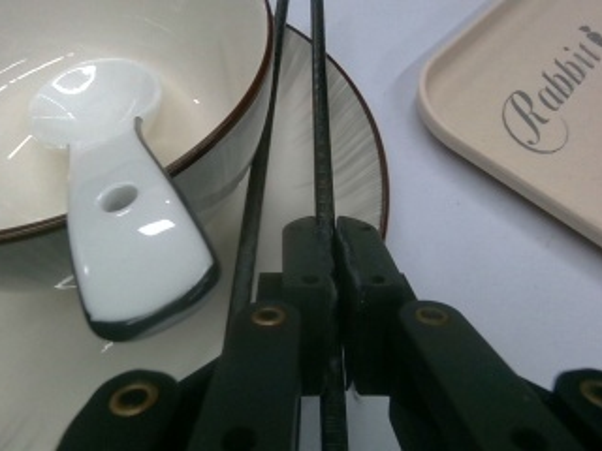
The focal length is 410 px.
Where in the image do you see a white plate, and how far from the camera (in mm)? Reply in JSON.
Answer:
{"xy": [350, 141], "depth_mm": 143}

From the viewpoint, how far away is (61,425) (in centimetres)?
11.0

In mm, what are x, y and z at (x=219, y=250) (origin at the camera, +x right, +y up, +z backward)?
(-28, -9, -140)

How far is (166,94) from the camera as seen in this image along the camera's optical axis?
0.141 meters

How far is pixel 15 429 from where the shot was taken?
0.107 meters

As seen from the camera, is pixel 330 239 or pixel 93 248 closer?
pixel 93 248

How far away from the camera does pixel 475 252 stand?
15.5 centimetres

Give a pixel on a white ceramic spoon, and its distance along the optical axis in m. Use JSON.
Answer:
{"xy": [123, 217], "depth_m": 0.058}

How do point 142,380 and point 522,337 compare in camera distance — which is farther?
point 522,337

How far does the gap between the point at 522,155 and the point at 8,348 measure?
0.203 m

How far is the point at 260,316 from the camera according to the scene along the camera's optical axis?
72mm

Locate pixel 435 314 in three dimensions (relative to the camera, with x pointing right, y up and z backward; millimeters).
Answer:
(23, -16, -72)

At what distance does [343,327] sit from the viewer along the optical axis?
0.275ft

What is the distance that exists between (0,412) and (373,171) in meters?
0.127

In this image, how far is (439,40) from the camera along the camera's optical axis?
0.212 meters

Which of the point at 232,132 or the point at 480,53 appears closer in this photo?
the point at 232,132

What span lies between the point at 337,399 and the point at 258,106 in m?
0.065

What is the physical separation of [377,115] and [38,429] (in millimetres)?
167

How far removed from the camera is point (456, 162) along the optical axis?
6.88 inches
